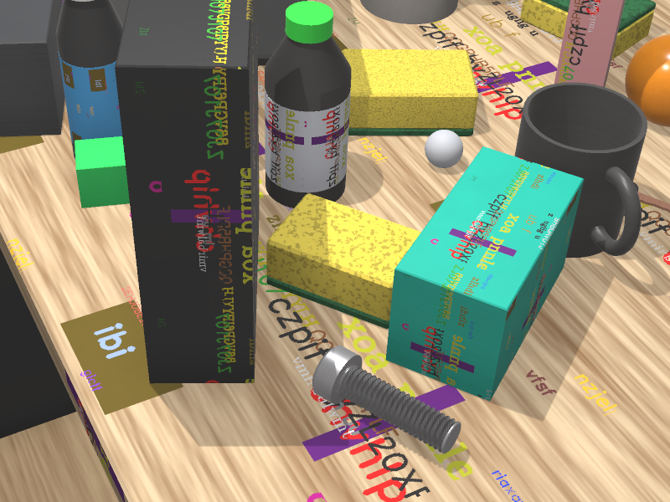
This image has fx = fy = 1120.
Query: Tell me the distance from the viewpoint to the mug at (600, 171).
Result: 695 millimetres
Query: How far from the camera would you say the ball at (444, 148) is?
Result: 791 millimetres
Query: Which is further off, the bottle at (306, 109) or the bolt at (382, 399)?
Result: The bottle
